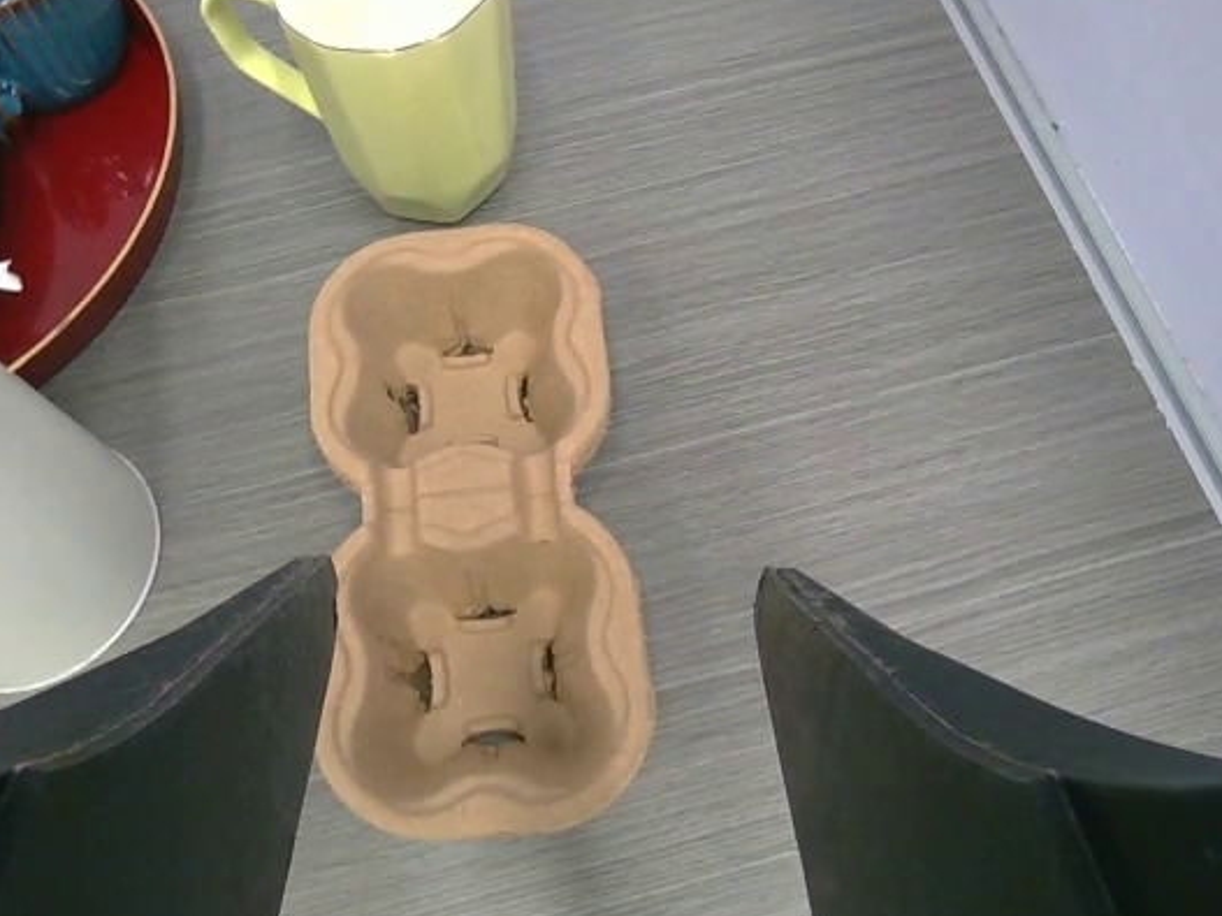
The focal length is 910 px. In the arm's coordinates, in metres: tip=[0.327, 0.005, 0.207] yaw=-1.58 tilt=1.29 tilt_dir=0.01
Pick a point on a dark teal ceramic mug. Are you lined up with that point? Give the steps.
Dark teal ceramic mug: pixel (22, 12)
Spot straight below the gripper: (582, 736)
Offset right in the image ≈ -0.237 m
Offset up in the image ≈ 0.297 m
Image right, in the arm's axes = (cos(yaw), sin(yaw)) = (cos(-1.58), sin(-1.58)) = (-0.009, -1.000)
Image up, in the arm's axes = (-sin(yaw), cos(yaw)) = (1.000, -0.009)
Move = offset right × image right + offset up × image up = -0.237 × (-0.009, -1.000) + 0.297 × (1.000, -0.009) = (0.299, 0.234) m
New position = tip + move = (0.327, 0.005) + (0.299, 0.234) = (0.626, 0.239) m
Length of the move = √(0.299² + 0.234²) = 0.380 m
Lined up (within 0.02 m)? 0.380 ≥ 0.02, so no
